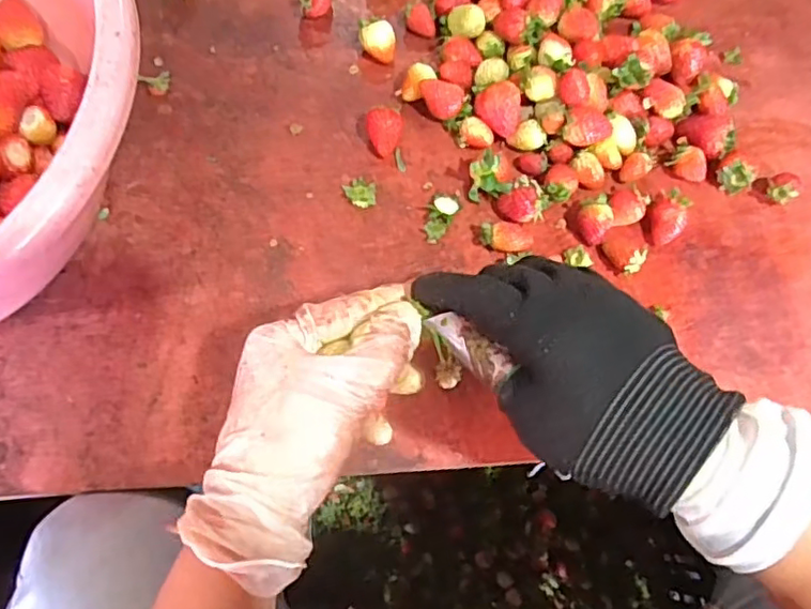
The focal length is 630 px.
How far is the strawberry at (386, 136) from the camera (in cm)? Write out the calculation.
Endpoints: (384, 107), (384, 159)
Real span ≈ 3.5 cm
Span in the image = 159 - 107 = 52 px
Distance = focal length · real span / span in the image = 630 · 3.5 / 52 = 42.4 cm
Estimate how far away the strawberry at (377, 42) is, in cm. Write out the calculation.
Endpoints: (382, 19), (382, 64)
Real span ≈ 3.2 cm
Span in the image = 64 - 19 = 45 px
Distance = focal length · real span / span in the image = 630 · 3.2 / 45 = 44.8 cm
